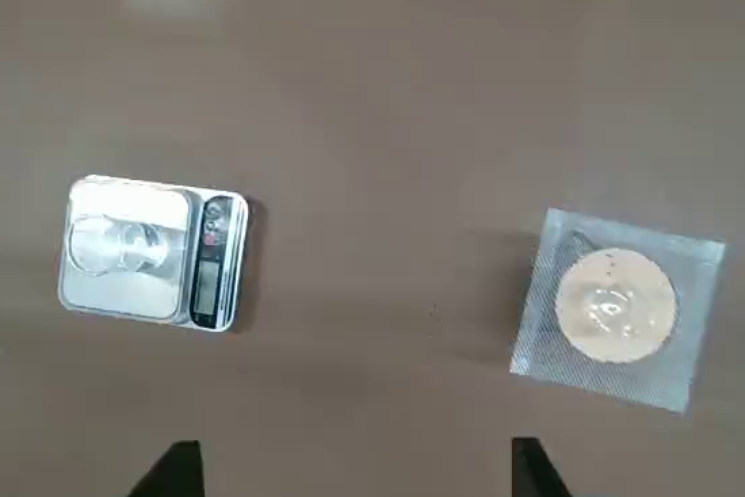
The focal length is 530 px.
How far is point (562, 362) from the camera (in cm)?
38.7
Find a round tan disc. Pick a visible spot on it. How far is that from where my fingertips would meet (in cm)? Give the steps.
Where the fingertips would meet: pixel (361, 441), depth: about 15.6 cm
Round tan disc: pixel (615, 306), depth: about 37.7 cm
Forward = object depth - fingertip depth = 37.7 - 15.6 = 22.1 cm
Right of the fingertips: about 17.1 cm
Down from the fingertips: about -2.0 cm
Total distance = sqrt(forward^2 + right^2 + down^2) = sqrt(22.1^2 + 17.1^2 + (-2.0)^2) = 28.0 cm
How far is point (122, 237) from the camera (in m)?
0.552
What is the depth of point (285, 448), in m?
0.555
